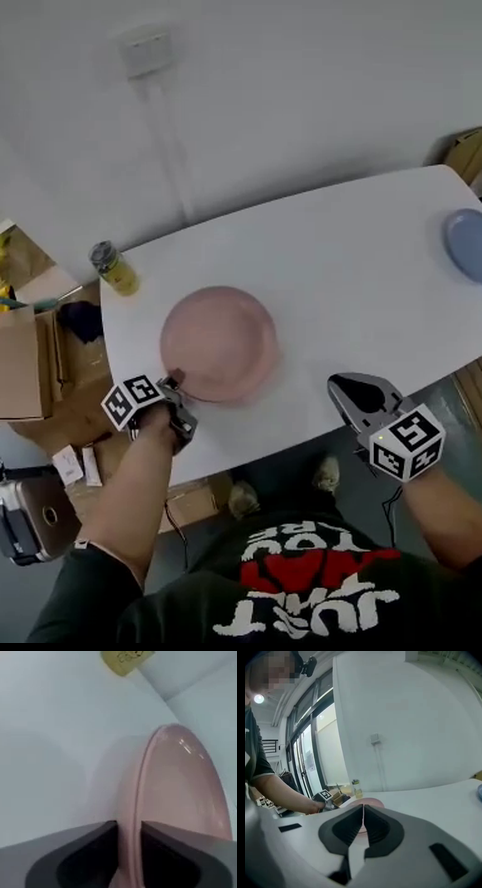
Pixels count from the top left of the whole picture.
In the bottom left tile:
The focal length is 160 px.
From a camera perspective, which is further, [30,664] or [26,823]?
[30,664]

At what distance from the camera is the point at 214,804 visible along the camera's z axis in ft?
0.75

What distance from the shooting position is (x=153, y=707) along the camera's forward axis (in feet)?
1.06

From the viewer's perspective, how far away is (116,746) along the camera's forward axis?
190mm

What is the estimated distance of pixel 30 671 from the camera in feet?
0.41

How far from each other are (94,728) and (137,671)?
10.44 inches

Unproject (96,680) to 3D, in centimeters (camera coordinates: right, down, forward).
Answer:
(-3.2, -12.2, 19.8)

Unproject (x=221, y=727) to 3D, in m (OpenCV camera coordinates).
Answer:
(0.366, -0.141, 0.484)

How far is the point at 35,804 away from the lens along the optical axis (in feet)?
0.35

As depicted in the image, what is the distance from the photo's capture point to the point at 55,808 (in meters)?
0.12

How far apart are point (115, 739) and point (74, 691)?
7.6cm

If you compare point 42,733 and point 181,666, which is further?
point 181,666

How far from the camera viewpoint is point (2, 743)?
0.324 feet

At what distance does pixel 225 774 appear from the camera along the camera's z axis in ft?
2.38

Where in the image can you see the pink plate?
(186,785)

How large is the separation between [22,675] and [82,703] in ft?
0.23

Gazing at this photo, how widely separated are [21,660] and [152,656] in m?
0.33
